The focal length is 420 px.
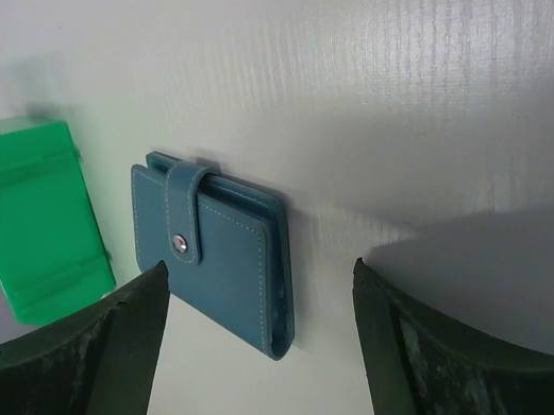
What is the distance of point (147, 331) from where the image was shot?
12.1cm

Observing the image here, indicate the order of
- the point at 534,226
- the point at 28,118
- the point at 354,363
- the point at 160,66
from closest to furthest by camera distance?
the point at 534,226, the point at 354,363, the point at 160,66, the point at 28,118

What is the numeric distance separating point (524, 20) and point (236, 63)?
0.098 m

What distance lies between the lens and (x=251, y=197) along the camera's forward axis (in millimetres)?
170

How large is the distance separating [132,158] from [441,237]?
191 millimetres

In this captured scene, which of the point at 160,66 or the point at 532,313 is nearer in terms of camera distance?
the point at 532,313

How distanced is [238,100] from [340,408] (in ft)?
0.471

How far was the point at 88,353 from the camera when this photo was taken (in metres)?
0.084

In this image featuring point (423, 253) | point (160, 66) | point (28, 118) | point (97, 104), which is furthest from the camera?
point (28, 118)

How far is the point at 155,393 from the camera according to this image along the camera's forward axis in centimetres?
40.1

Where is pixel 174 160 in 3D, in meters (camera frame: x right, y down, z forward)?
(-0.052, -0.024, 0.213)

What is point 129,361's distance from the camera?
106mm

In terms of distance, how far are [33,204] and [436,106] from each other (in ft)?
0.948

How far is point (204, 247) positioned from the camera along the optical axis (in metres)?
0.191

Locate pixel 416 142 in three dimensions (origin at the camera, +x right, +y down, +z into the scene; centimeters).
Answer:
(3.9, -1.8, 11.8)

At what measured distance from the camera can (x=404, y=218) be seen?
12.9 cm

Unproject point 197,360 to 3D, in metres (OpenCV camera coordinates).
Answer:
(-0.057, 0.108, 0.293)

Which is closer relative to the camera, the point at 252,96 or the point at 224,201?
the point at 252,96

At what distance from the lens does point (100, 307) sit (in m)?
0.103

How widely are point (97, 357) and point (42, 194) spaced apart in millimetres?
256

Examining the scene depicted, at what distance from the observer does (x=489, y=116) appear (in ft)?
0.333

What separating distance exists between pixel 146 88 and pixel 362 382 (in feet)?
0.566

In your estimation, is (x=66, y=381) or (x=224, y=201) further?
(x=224, y=201)
